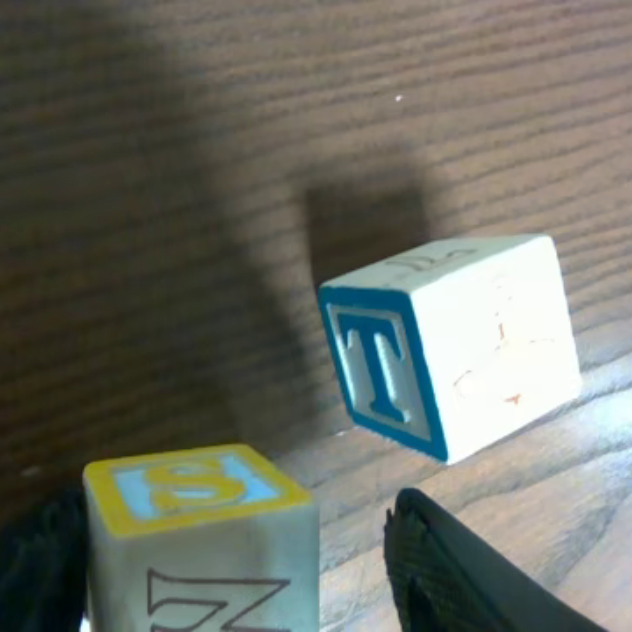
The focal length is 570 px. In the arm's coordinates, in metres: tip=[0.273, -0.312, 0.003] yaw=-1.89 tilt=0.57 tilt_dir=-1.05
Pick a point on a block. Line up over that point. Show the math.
Block: at (446, 316)
Spot straight below the gripper: (232, 518)
Error right in the image ≈ 0.029 m
Error up in the image ≈ 0.034 m
Image right, in the arm's axes = (cos(yaw), sin(yaw)) = (cos(-1.89), sin(-1.89)) = (-0.314, -0.949)
Image up, in the arm's axes = (-sin(yaw), cos(yaw)) = (0.949, -0.314)
Move = error right × image right + error up × image up = 0.029 × (-0.314, -0.949) + 0.034 × (0.949, -0.314) = (0.023, -0.038) m
Goal = tip + move = (0.273, -0.312) + (0.023, -0.038) = (0.296, -0.350) m
Distance to move = √(0.023² + (-0.038)²) = 0.044 m
Lined up before the move (within 0.02 m)? 0.044 ≥ 0.02, so no
